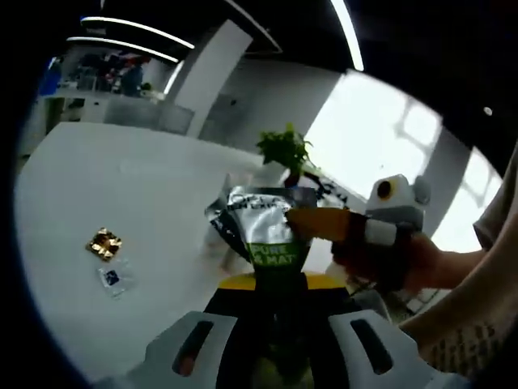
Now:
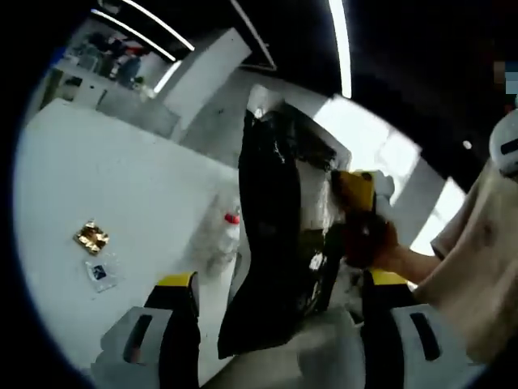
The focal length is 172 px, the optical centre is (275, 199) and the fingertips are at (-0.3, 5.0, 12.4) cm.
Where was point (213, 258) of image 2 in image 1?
[231, 252]
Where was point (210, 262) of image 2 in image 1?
[228, 257]
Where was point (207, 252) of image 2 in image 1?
[225, 246]
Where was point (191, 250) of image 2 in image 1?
[206, 247]
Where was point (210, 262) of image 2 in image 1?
[228, 256]
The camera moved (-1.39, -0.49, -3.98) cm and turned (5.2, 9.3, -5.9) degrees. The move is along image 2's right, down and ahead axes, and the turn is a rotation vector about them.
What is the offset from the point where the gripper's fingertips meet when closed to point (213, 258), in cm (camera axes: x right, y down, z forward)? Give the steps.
Match in image 1: (231, 252)
Lens distortion: too large to triangulate
Estimated depth ≈ 30.4 cm
Right of the camera ≈ -12.1 cm
Down from the camera ≈ 11.5 cm
From the fingertips = (right, down, depth) − fingertips = (-12.1, 11.5, 30.4) − (-0.3, 5.0, 12.4) = (-11.8, 6.5, 18.0) cm
Between the fingers? no
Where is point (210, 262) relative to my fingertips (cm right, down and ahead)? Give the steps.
Match in image 1: (228, 257)
Lens distortion: too large to triangulate
Estimated depth ≈ 30.7 cm
Right of the camera ≈ -13.0 cm
Down from the camera ≈ 12.6 cm
From the fingertips = (right, down, depth) − fingertips = (-13.0, 12.6, 30.7) − (-0.3, 5.0, 12.4) = (-12.7, 7.6, 18.3) cm
Between the fingers? no
